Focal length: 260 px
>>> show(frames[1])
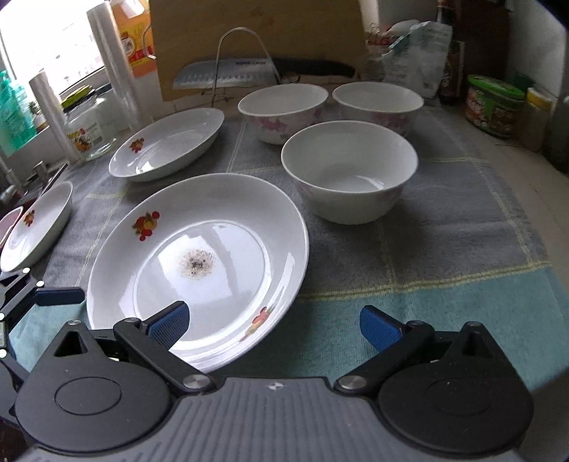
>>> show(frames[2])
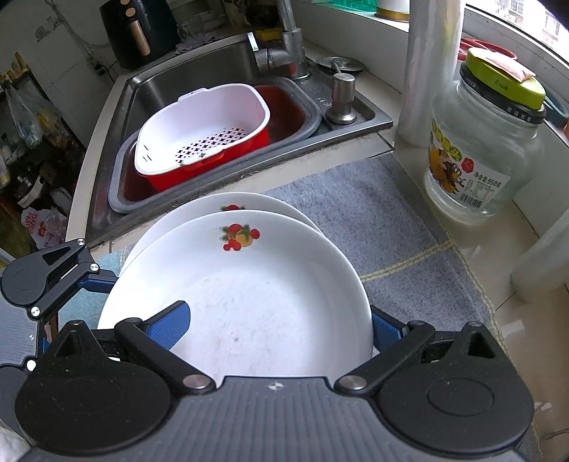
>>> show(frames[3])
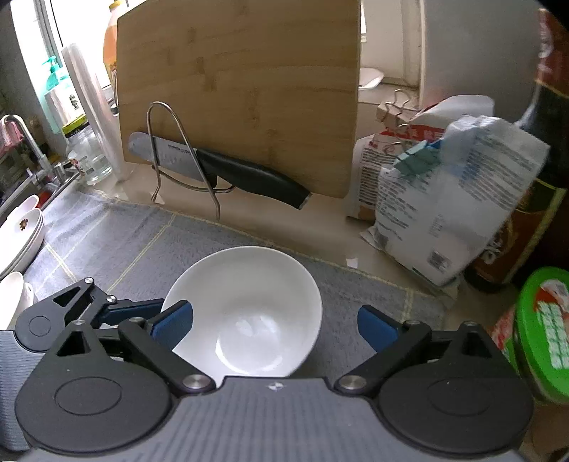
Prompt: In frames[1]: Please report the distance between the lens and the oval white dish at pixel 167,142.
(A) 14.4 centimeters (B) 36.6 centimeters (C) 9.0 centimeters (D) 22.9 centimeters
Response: (B) 36.6 centimeters

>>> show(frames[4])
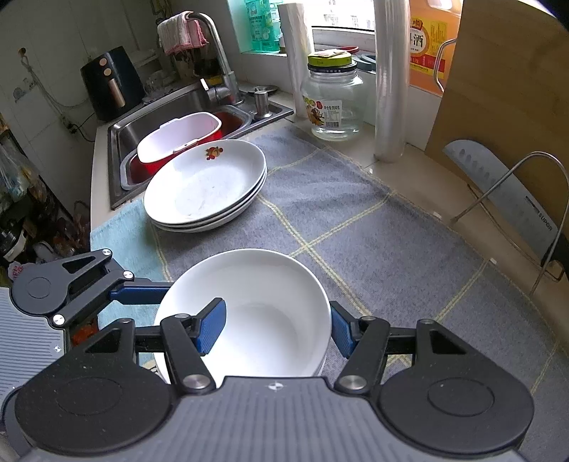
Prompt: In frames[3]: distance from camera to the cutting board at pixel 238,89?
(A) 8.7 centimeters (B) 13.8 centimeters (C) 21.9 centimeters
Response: (C) 21.9 centimeters

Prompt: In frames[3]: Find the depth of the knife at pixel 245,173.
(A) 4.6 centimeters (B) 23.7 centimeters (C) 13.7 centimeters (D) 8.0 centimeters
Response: (B) 23.7 centimeters

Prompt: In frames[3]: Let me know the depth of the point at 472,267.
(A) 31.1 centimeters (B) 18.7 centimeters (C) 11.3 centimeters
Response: (B) 18.7 centimeters

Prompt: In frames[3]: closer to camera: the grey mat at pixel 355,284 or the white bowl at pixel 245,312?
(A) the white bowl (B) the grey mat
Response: (A) the white bowl

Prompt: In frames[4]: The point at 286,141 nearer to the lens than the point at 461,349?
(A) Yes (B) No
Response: (B) No

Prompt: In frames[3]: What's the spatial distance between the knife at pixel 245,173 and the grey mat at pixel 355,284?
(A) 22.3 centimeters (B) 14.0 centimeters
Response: (B) 14.0 centimeters

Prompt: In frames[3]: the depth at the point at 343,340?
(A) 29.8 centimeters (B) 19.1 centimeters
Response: (B) 19.1 centimeters

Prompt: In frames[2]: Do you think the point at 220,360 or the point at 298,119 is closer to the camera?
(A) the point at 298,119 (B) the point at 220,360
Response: (B) the point at 220,360

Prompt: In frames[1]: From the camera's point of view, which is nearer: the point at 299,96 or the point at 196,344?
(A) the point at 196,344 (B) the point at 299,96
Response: (A) the point at 196,344

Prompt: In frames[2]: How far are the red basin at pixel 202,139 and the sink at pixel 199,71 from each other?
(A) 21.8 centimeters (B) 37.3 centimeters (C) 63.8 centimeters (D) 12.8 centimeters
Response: (B) 37.3 centimeters

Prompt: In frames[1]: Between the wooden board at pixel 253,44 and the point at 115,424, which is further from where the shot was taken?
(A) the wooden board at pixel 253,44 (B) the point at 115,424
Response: (A) the wooden board at pixel 253,44

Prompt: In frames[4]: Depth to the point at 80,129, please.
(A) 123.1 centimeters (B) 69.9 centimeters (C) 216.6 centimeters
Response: (A) 123.1 centimeters

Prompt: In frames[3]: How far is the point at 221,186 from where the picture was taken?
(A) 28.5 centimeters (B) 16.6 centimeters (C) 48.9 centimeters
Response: (A) 28.5 centimeters

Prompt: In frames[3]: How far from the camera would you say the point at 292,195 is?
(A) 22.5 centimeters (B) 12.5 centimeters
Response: (A) 22.5 centimeters

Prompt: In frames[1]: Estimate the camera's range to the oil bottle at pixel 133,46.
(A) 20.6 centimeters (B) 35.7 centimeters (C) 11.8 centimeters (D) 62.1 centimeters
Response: (B) 35.7 centimeters

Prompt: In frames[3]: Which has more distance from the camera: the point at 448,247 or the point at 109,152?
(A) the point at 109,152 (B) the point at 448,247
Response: (A) the point at 109,152

